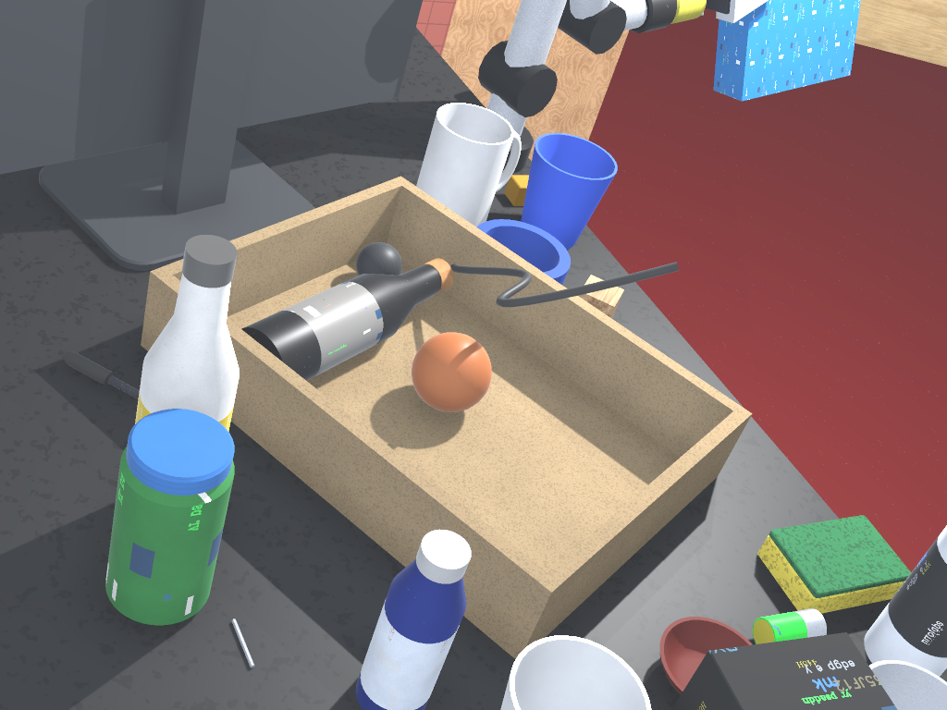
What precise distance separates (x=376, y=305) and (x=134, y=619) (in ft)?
1.14

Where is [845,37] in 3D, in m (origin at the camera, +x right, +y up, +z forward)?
(0.506, 0.432, 1.621)

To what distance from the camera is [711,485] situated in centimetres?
102.4

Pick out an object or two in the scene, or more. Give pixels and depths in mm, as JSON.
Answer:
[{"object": "monitor", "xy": [183, 99], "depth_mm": 1039}, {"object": "cup", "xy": [562, 191], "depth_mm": 1200}]

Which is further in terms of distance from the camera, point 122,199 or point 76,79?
point 122,199

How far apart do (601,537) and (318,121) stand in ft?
2.25

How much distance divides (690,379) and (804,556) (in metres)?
0.17

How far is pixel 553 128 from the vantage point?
105.61 inches

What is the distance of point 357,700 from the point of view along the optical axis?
0.76 metres

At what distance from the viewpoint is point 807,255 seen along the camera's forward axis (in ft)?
9.59

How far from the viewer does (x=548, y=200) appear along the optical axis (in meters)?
1.21

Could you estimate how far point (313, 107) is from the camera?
118.6 centimetres

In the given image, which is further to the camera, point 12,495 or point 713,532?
point 713,532

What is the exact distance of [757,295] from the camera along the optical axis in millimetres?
2710

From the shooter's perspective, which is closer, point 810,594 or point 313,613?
point 313,613

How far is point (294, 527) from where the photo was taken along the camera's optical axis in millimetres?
861

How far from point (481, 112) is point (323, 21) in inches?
7.34

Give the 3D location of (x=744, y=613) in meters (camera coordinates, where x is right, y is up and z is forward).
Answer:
(0.208, -0.199, 0.916)
